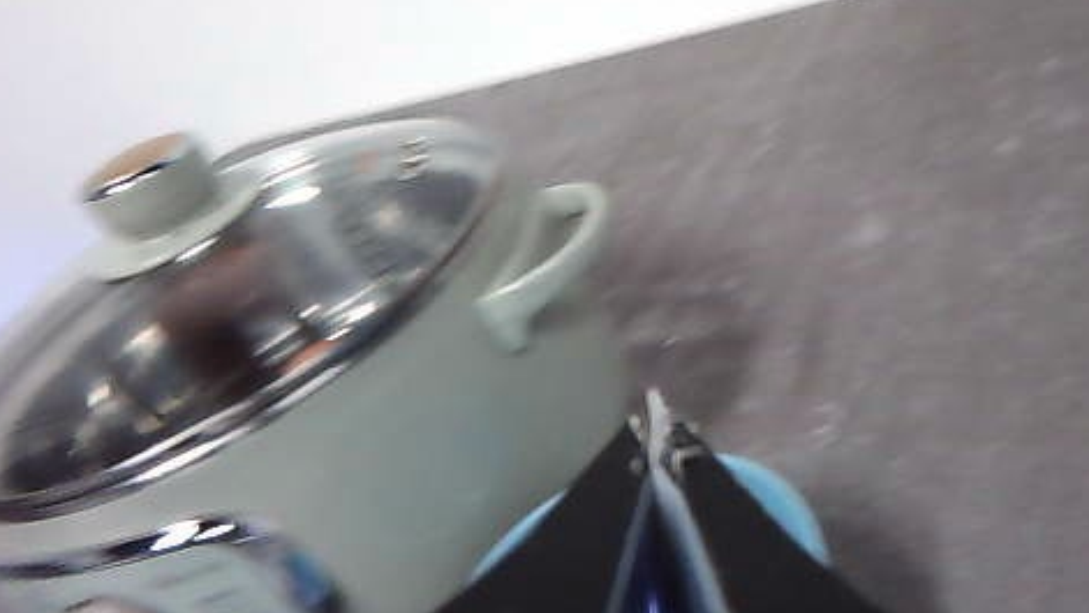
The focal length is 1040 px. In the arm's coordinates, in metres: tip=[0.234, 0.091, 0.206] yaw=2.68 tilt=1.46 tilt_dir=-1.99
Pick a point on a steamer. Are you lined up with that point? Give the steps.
Steamer: at (341, 412)
Going straight down, the gripper lands: below the picture
Gap right in the picture ≈ -0.126 m
Gap up in the picture ≈ 0.153 m
Picture right, in the arm's axes = (cos(yaw), sin(yaw)) = (cos(2.68), sin(2.68)) = (-0.895, 0.445)
Picture up, in the arm's axes = (-sin(yaw), cos(yaw)) = (-0.445, -0.895)
Move = gap right × picture right + gap up × picture up = -0.126 × (-0.895, 0.445) + 0.153 × (-0.445, -0.895) = (0.045, -0.193) m
Goal = tip + move = (0.234, 0.091) + (0.045, -0.193) = (0.279, -0.102) m
Length of the move = √(0.045² + (-0.193)²) = 0.198 m
Lined up (within 0.02 m)? 0.198 ≥ 0.02, so no
